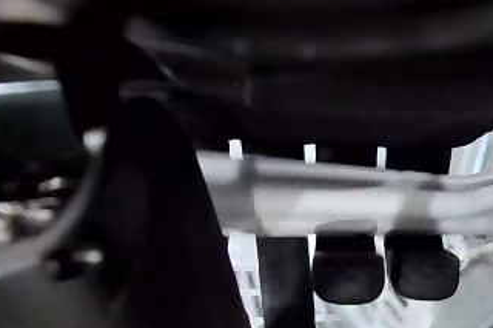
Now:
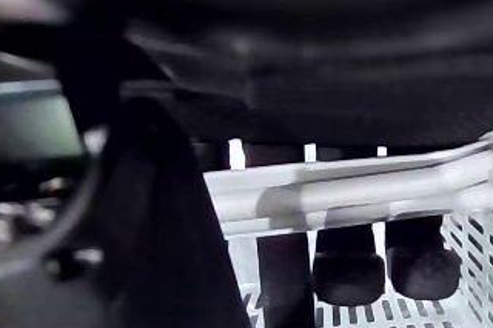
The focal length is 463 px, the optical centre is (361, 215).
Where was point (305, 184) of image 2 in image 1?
moved
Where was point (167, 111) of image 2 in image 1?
on the gripper
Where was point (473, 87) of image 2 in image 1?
on the gripper
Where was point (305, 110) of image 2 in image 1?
on the gripper
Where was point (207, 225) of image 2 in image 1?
on the gripper
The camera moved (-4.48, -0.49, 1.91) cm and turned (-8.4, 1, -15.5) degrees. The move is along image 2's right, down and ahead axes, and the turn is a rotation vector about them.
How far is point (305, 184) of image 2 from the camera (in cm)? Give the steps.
Match in image 1: it moved, so can't triangulate
Depth ≈ 8.6 cm
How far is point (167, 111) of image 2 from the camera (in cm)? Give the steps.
Match in image 1: it moves with the camera, so can't triangulate
Depth ≈ 5.5 cm
